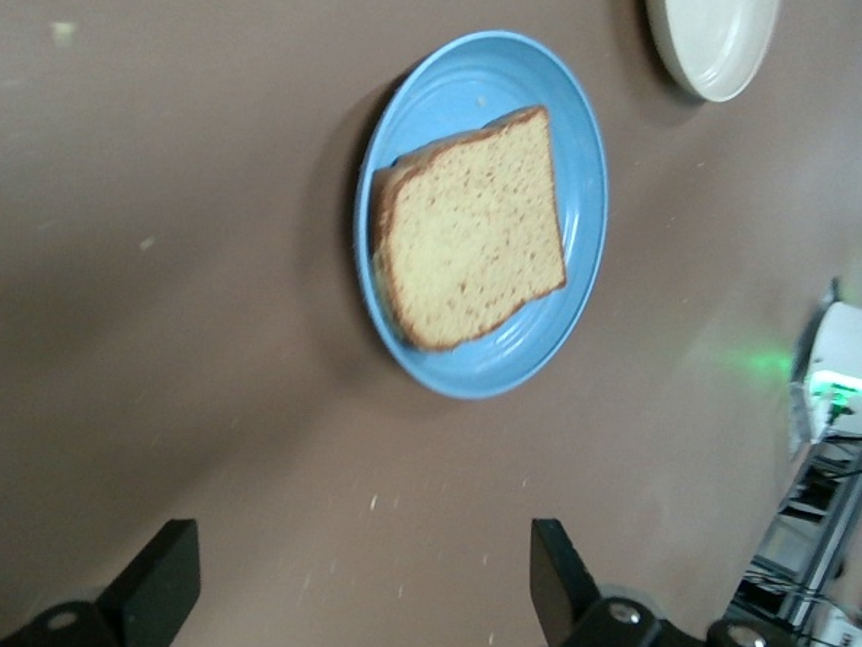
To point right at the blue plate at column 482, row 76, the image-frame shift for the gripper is up.
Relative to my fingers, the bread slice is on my right.
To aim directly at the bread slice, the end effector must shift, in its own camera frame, up.
